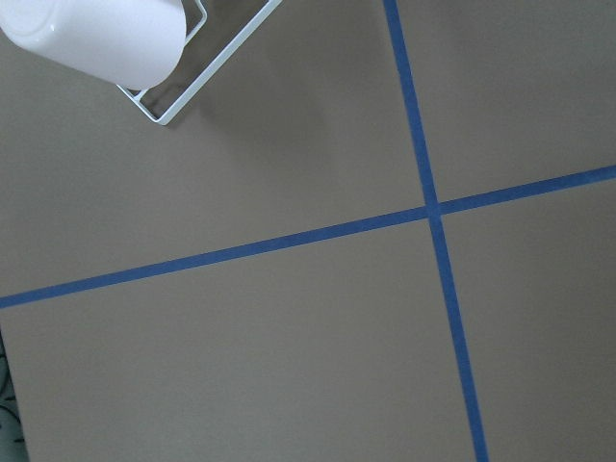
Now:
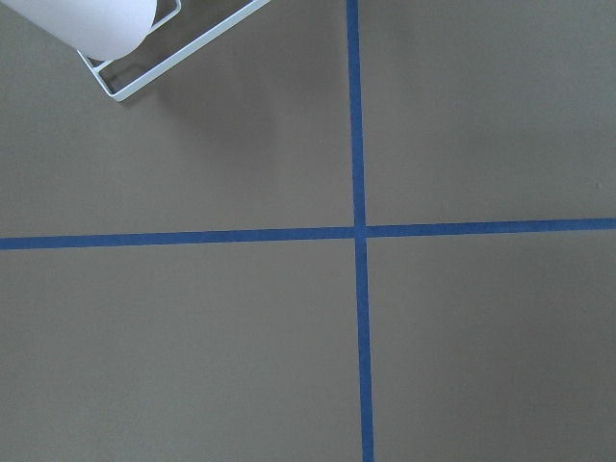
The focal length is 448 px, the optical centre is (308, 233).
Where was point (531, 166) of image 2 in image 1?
[614, 102]
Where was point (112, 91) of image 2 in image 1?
[156, 117]
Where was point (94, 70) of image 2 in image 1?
[135, 99]
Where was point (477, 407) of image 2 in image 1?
[595, 376]
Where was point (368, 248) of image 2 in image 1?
[444, 226]
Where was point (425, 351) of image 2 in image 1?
[527, 325]
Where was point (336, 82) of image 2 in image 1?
[379, 57]
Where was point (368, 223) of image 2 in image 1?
[440, 200]
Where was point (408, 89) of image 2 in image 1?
[459, 48]
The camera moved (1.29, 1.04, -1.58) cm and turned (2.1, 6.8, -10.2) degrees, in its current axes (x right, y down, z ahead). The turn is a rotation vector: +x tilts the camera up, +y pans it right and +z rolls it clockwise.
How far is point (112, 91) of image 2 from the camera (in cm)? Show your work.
Same point in image 1: (156, 117)
Lens distortion: small
Corrected for the turn = (156, 117) rotated by (-2.1, -6.8, 10.2) degrees = (119, 99)
Disparity in y = 99 - 91 = 8 px, too small to triangulate
Estimated depth ~ 38.3 cm
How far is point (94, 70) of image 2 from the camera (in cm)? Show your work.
Same point in image 1: (135, 99)
Lens distortion: small
Corrected for the turn = (135, 99) rotated by (-2.1, -6.8, 10.2) degrees = (100, 76)
Disparity in x = 100 - 94 = 6 px, too small to triangulate
Estimated depth ~ 37.4 cm
